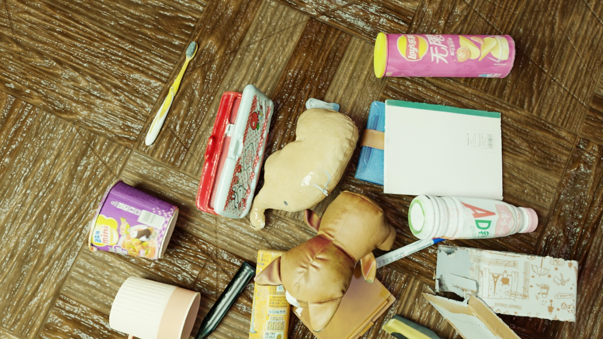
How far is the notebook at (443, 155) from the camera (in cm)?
69.5
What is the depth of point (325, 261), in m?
0.558
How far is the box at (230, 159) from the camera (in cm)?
66.3
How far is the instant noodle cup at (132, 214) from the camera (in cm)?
64.7
